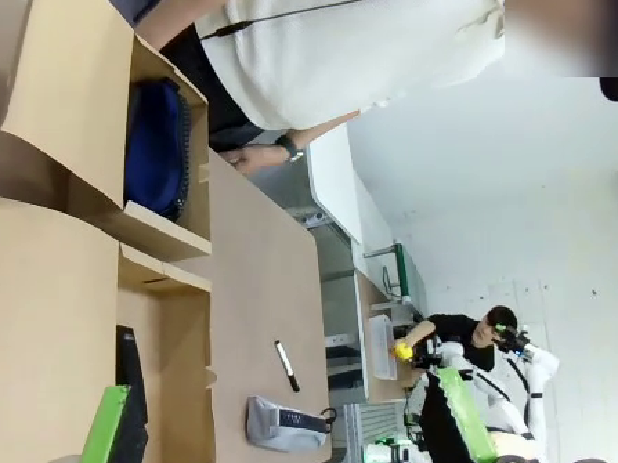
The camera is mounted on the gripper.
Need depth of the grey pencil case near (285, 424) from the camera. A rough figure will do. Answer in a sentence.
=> Judging by eye, the grey pencil case near (285, 424) is 82 centimetres from the camera.
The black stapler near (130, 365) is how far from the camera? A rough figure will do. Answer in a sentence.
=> The black stapler near (130, 365) sits 52 centimetres from the camera.
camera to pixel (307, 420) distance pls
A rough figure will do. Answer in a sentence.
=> The range from the camera to pixel (307, 420) is 86 centimetres.
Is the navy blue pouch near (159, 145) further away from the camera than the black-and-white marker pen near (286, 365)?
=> No.
